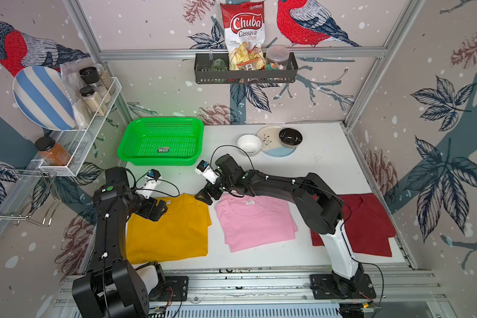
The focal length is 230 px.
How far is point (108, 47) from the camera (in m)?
0.94
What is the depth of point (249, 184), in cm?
69.8
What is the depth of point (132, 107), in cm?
118.2
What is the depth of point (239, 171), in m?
0.77
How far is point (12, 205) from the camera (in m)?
0.55
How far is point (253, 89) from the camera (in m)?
1.15
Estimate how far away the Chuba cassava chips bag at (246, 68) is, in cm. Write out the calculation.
Edges: (229, 70), (264, 67)
Real size ~ 14.6 cm
Size in the image = sqrt((264 - 229)**2 + (70 - 67)**2) = 35 px
Depth = focal length * real size / size in the image = 230 * 14.6 / 35 = 95.9 cm
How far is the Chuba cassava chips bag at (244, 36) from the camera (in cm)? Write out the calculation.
Edges: (242, 2), (245, 70)
Real size ~ 23.4 cm
Size in the image = sqrt((245 - 242)**2 + (70 - 2)**2) = 68 px
Depth = focal length * real size / size in the image = 230 * 23.4 / 68 = 79.1 cm
